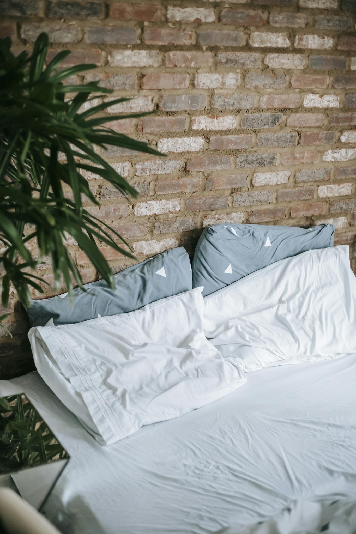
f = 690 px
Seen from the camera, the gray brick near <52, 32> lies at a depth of 2.6 m.
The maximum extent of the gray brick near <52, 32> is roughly 0.2 m.
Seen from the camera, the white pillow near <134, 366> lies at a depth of 2.5 m.
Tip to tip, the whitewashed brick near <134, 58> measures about 0.2 m.
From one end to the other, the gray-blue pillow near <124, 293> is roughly 0.7 m.
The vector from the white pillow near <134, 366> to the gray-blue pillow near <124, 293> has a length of 0.4 m.
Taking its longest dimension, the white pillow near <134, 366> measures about 0.7 m.
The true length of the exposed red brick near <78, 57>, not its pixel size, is 0.2 m.
